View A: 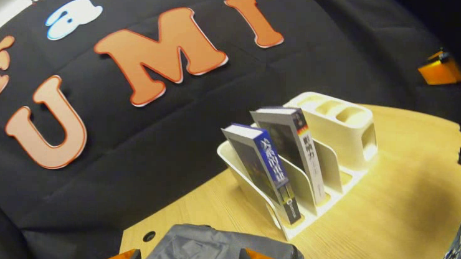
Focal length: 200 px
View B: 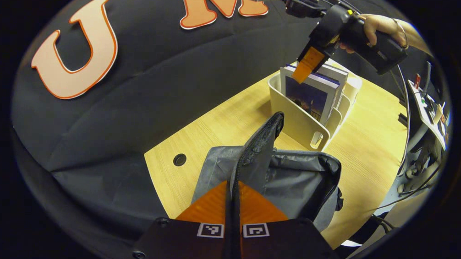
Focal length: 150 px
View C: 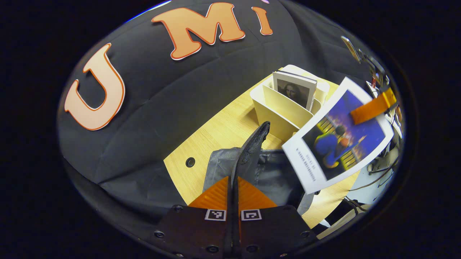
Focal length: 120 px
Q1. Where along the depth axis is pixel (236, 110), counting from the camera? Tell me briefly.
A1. 60.9 cm, roughly.

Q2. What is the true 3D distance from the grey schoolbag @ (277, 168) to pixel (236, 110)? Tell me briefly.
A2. They're about 39.7 cm apart.

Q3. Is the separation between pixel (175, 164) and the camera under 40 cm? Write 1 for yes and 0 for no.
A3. 0

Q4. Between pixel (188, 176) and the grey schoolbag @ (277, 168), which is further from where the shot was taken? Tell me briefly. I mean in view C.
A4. Pixel (188, 176).

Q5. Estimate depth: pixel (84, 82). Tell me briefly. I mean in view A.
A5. Pixel (84, 82) sits about 51.4 cm away.

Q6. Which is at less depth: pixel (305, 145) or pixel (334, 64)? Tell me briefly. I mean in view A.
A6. It's pixel (305, 145).

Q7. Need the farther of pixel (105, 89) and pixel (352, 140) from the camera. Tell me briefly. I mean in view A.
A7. Pixel (105, 89) lies farther out.

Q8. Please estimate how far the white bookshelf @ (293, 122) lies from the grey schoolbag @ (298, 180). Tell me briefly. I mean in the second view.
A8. Best guess: 19.2 cm.

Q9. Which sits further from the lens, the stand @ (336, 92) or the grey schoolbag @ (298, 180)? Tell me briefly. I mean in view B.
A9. The grey schoolbag is the farther one.

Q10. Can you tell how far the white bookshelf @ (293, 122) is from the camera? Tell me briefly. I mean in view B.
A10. Its depth is about 40.4 cm.

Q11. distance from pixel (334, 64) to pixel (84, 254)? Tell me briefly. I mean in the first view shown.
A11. I'd say 156.1 cm.

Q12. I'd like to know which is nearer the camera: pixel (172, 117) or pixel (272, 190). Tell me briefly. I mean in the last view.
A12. Should be pixel (272, 190).

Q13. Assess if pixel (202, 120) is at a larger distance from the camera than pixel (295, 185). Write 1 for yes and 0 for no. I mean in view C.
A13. 1

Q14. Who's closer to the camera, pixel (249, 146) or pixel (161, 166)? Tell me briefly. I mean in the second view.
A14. Pixel (249, 146) is closer to the camera.

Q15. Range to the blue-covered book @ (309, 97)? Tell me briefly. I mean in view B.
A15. Depth: 32.4 cm.

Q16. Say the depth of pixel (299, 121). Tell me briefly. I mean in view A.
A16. Roughly 35.4 cm from the viewpoint.

